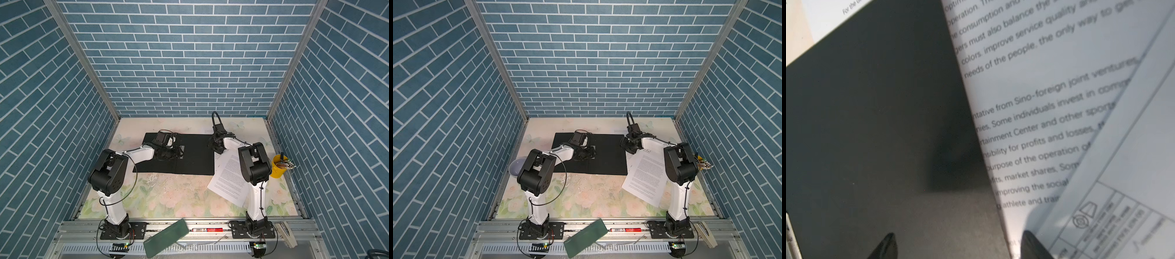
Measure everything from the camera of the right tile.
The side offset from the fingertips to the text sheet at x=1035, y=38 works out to 0.035 meters to the right.
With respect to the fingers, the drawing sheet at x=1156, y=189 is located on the right.
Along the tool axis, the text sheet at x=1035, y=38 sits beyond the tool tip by 0.028 meters.
